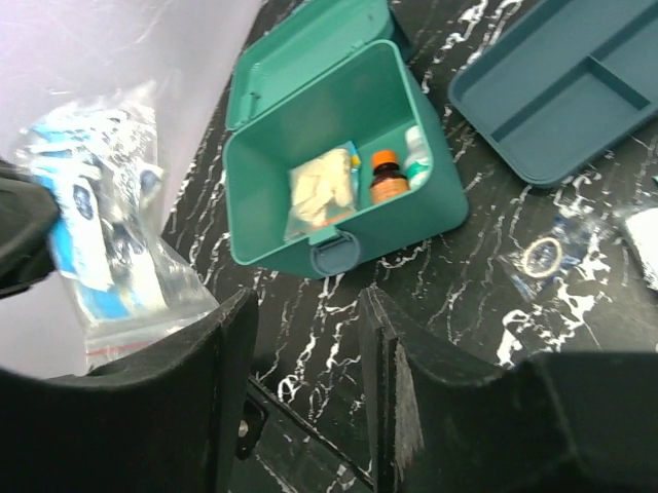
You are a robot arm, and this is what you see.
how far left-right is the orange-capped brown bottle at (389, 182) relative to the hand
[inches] right 2.9
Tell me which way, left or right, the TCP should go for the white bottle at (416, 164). right
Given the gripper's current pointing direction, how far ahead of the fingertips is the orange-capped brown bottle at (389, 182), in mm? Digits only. 234
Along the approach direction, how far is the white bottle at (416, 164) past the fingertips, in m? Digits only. 0.234
